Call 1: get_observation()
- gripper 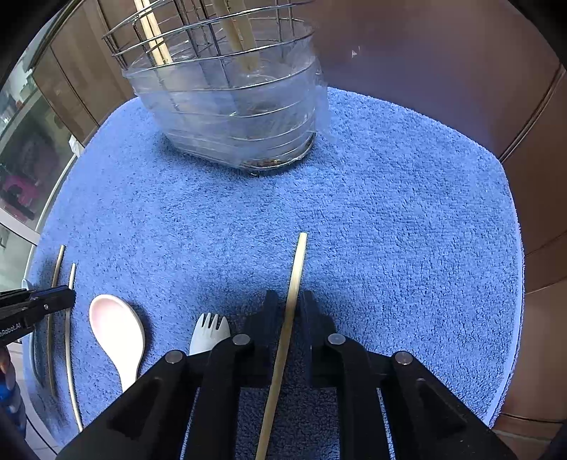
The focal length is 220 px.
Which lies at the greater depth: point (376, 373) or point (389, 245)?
point (389, 245)
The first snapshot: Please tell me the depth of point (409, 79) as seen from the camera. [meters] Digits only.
0.145
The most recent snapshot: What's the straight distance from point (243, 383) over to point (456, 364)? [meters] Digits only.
0.136
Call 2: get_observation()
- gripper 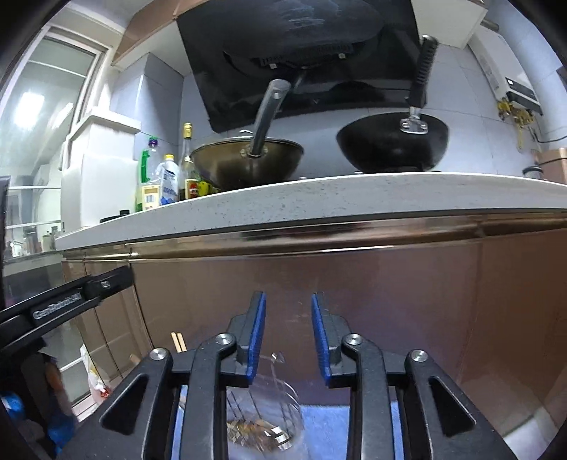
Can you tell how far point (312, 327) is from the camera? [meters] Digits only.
0.260
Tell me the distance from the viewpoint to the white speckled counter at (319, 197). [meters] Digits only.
0.230
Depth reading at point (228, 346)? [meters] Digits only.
0.076
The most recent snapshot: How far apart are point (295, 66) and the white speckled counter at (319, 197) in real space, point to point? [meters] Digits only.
0.670
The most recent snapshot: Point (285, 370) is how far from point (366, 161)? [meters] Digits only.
0.468
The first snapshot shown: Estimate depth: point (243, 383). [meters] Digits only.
0.066
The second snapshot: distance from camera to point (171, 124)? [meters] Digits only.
0.827
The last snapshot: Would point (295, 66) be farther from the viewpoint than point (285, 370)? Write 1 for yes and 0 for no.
1
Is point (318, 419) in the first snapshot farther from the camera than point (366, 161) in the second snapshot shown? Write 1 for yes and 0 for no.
0
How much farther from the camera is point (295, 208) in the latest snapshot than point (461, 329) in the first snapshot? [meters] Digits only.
0.133
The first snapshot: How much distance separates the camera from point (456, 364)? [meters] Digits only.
0.096
